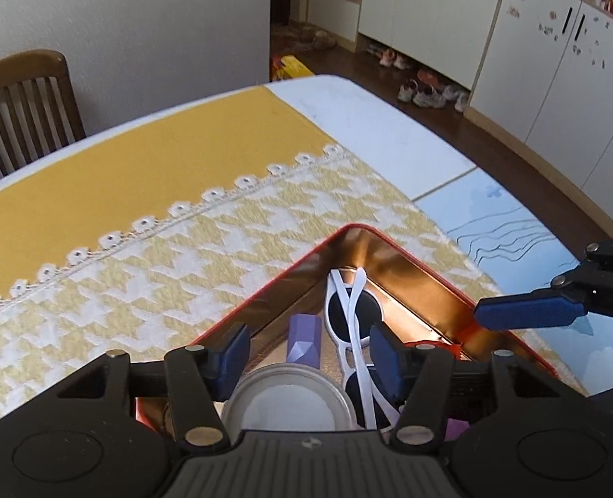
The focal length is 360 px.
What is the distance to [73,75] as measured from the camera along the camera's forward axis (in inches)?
31.27

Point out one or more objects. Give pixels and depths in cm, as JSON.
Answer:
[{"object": "loaded red-rimmed tin", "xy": [282, 303], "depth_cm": 23.6}, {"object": "lidded jar", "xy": [287, 398], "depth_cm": 19.7}]

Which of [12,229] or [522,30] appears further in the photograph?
[522,30]

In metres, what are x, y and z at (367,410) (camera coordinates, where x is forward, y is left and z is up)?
(0.194, -0.035, -0.094)

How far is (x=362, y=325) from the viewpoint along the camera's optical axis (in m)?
0.24

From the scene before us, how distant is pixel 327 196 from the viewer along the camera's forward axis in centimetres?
34.0

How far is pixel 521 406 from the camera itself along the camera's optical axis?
0.202 ft

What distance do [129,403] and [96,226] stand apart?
11.10 inches

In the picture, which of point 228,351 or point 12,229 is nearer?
point 228,351

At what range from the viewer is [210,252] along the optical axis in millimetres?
292

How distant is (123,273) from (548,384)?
0.29 metres

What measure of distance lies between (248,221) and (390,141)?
20.7 centimetres

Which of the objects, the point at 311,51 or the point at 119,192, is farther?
the point at 311,51

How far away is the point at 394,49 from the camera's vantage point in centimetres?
207.1

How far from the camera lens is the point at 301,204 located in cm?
33.1

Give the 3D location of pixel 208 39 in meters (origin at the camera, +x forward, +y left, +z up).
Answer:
(0.992, 0.319, 0.676)

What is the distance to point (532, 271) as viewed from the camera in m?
0.30

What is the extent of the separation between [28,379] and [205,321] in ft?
0.52
